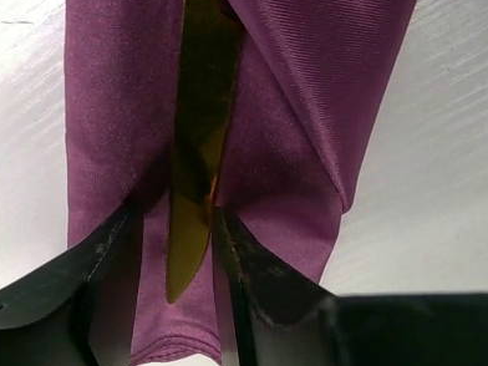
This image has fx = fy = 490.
How far is the case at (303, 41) displaced sideways from the gripper fingers?
A. left 3 cm
B. right 3 cm

B

sideways move needed to align with the knife? Round it.

right 1 cm

How far is the knife in front of your fingers, counting only the gripper's forward direction? Round it.

2 cm

